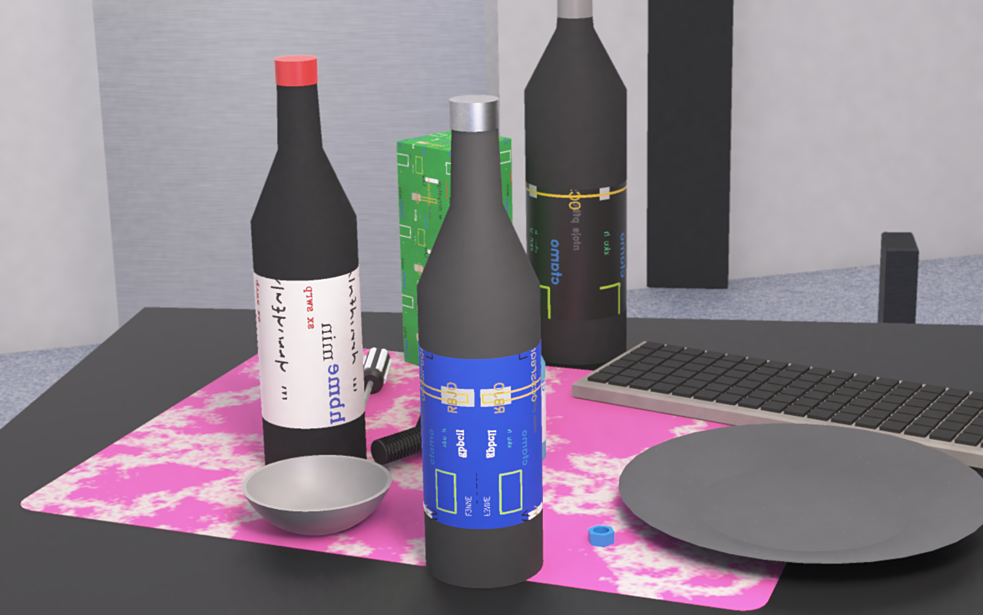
Prompt: checking depth order, the plate at 804,493 or the spot at 672,358 nearer the camera?
Response: The plate at 804,493 sits closer.

Prompt: What is the distance between the camera and the screwdriver at 375,370?
Response: That's 1.45 m.

Prompt: Any idea how far the spot at 732,540 is from the screwdriver at 375,370?
Response: 0.41 m

Prompt: Let me know the depth of the keyboard at 786,397.
Response: Maybe 1.38 m.

Prompt: Depth estimate for the spot at 197,52, please.
Response: Roughly 3.20 m from the viewpoint.

Prompt: Which is at a greater distance from the camera, the bottle at 577,192 or the spot at 404,448?
Response: That would be the bottle at 577,192.

